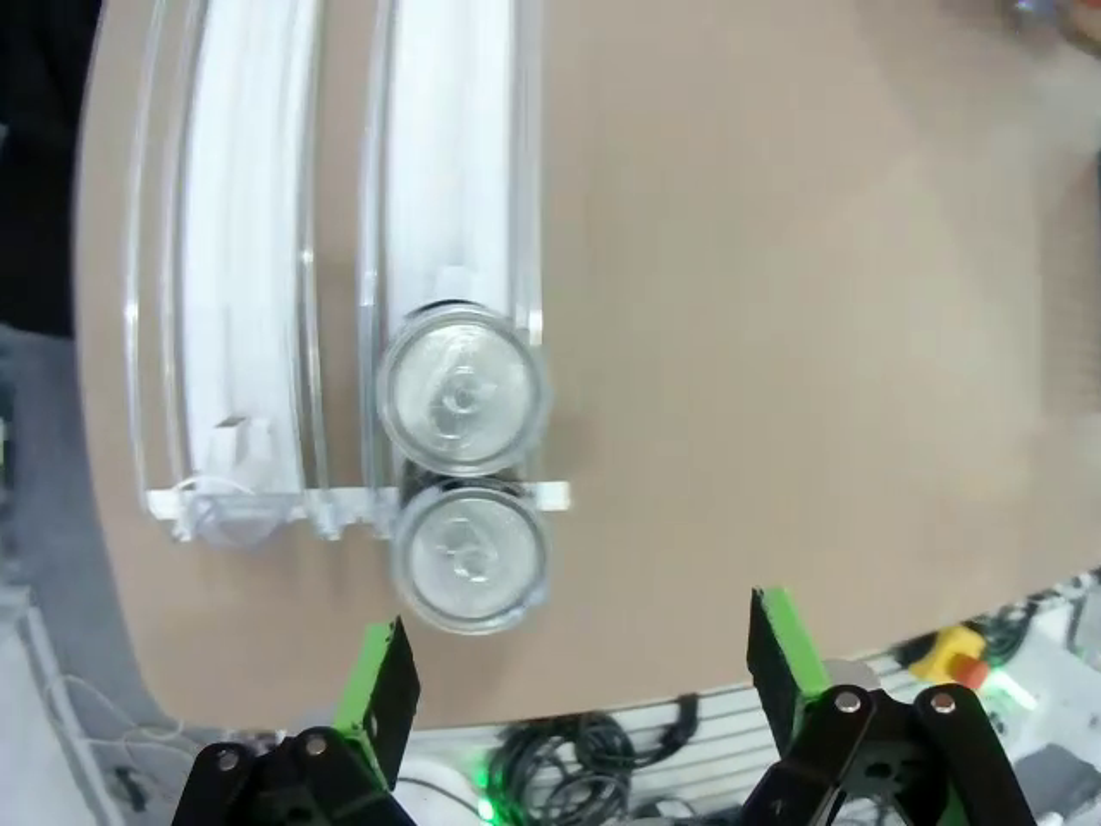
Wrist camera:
Give me the width of the end can, please.
(A) 1.2 inches
(B) 2.1 inches
Answer:
B
